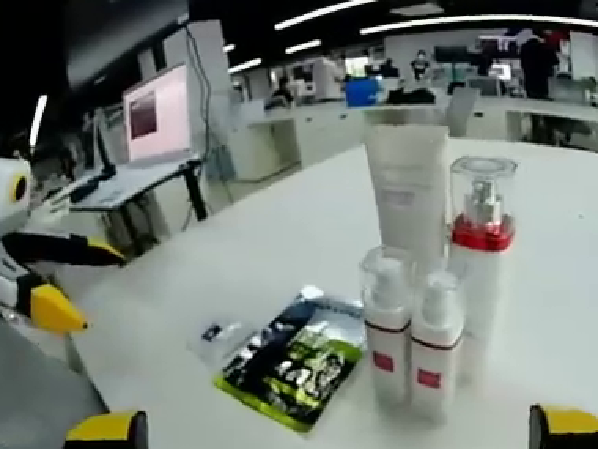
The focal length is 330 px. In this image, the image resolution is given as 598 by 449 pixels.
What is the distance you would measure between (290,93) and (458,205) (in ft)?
15.462

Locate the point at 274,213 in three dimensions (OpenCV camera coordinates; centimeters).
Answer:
(-4.9, -2.2, 66.9)

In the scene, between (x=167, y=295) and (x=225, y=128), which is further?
(x=225, y=128)

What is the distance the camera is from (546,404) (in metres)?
0.169

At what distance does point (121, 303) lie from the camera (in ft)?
1.555

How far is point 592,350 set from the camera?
19.2 centimetres

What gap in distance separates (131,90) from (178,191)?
128.7 centimetres

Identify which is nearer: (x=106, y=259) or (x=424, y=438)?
(x=424, y=438)

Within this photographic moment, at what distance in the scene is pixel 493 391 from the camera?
0.654ft

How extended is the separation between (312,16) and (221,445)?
18.551 feet

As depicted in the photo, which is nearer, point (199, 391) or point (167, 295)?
point (199, 391)

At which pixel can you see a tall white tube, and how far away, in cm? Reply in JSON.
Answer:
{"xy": [406, 194], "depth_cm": 21.0}

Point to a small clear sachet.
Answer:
[217, 336]

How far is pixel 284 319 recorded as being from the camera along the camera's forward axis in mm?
346

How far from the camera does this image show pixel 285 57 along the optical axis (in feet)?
17.038

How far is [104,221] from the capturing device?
1.632 metres

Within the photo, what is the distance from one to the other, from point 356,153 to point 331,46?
15.790 ft

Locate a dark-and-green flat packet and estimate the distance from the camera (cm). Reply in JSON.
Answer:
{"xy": [293, 359], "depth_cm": 28.6}

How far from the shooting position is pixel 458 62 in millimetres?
4191

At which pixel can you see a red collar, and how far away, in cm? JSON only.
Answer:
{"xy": [482, 235], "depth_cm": 17.4}

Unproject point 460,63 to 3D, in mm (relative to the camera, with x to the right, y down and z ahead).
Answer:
(2305, -2506, 4185)
